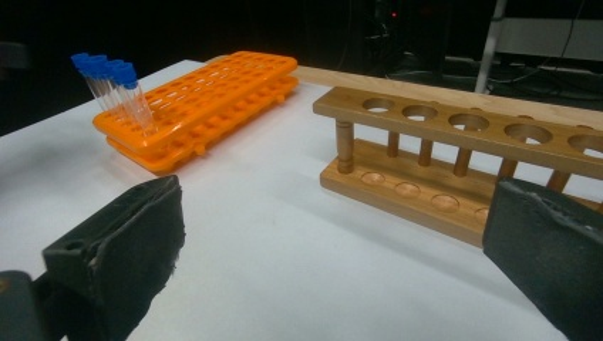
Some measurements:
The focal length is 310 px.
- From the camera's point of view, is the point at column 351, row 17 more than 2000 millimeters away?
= no
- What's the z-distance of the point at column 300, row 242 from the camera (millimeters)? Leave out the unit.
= 240
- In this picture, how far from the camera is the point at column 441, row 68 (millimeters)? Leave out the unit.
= 1570
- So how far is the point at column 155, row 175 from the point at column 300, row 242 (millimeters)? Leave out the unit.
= 188
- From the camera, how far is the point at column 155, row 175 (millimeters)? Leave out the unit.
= 332
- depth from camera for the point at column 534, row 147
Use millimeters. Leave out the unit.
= 162
